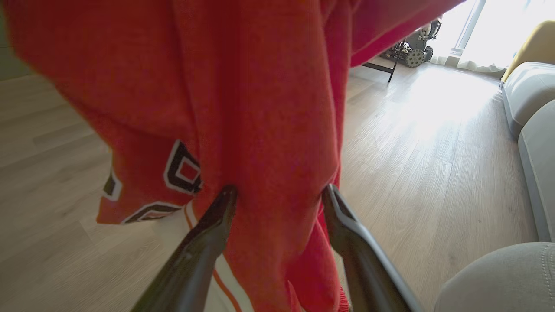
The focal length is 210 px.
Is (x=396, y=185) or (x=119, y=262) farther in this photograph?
(x=396, y=185)

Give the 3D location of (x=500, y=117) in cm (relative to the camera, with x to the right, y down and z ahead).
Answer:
(173.0, -30.3, 161.1)

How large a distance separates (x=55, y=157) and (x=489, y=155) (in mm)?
2115

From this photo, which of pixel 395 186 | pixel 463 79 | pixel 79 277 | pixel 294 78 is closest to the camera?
pixel 294 78

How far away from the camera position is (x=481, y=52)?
2.82m

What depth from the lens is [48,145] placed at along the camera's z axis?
961mm

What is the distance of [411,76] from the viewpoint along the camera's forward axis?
95.40 inches

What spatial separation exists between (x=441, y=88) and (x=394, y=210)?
1.97 meters

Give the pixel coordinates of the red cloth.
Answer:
(259, 108)

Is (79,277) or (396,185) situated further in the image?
(396,185)

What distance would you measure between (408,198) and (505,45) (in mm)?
3429

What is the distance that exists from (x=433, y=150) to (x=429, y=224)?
57.6 centimetres

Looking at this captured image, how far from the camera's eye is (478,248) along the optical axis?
678 mm

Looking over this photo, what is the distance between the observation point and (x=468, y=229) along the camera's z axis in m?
0.74

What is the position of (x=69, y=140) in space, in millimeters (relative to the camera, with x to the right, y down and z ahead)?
(-992, -78, 1009)

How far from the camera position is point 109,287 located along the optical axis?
1.707 feet

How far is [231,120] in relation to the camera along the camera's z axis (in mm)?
101

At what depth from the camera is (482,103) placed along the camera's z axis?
1821 mm
